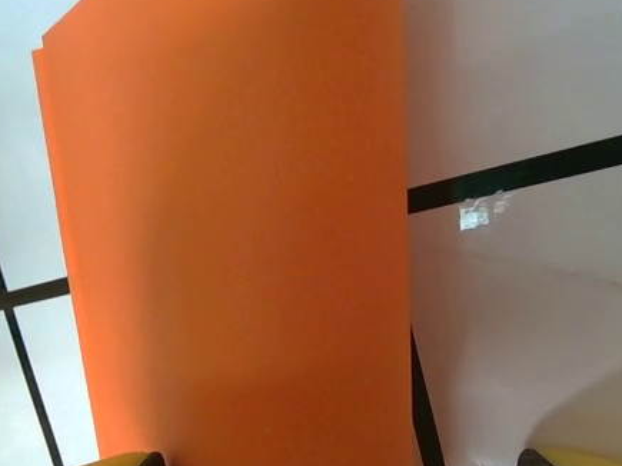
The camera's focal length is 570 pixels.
Query: Check which of the surface at column 621, row 76 and the surface at column 160, row 23 is farther from the camera.
Result: the surface at column 160, row 23
Query: Check which of the surface at column 86, row 95 and the surface at column 449, row 426 is farther from the camera.
Result: the surface at column 86, row 95
Query: Check which of the surface at column 348, row 348 and the surface at column 40, row 10 is farther from the camera.
Result: the surface at column 40, row 10
Query: please estimate depth for the sheet located at column 230, row 207
Result: 9.5 cm
Query: How far from the camera would you say the surface at column 149, row 62 is?
Result: 10.3 cm
Query: Report the point-to-point distance between the surface at column 160, row 23 and the surface at column 86, row 95.
Result: 2.6 cm
Query: Can you measure the sheet located at column 230, row 207 to the surface at column 449, row 426?
Result: 5.2 cm
